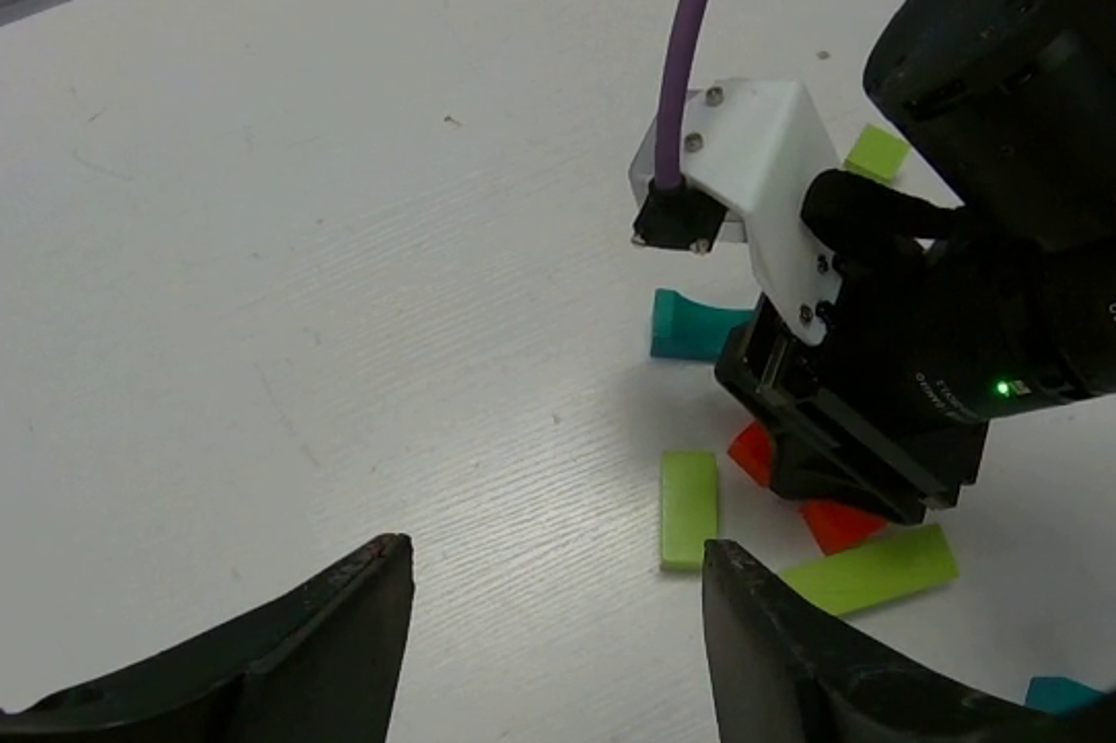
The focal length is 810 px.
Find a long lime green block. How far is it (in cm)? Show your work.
Location: (878, 155)
Edges: (855, 144), (900, 166)
Size in the image = sqrt((900 - 855)^2 + (166 - 144)^2) = 50 px
True size ≈ 2.4 cm
Depth = focal length * true size / size in the image = 810 * 2.4 / 50 = 38.9 cm
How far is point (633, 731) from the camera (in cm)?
35.5
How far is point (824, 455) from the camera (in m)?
0.300
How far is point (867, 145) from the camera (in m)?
0.397
